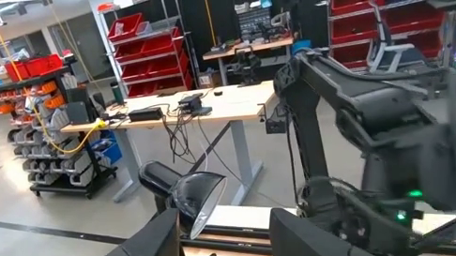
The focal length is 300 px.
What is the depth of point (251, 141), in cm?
334.2
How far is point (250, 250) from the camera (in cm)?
75.1
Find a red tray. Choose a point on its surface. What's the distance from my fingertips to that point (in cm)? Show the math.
Where the fingertips would meet: at (227, 224), depth ~ 11.0 cm
Red tray: at (131, 22), depth ~ 481.3 cm
Ahead = object depth - fingertip depth = 481.3 - 11.0 = 470.3 cm
Right of the fingertips ~ -108.9 cm
Down from the fingertips ~ -240.2 cm
Distance = sqrt(ahead**2 + right**2 + down**2) = sqrt(470.3**2 + (-108.9)**2 + (-240.2)**2) = 539.2 cm
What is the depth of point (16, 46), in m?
4.847
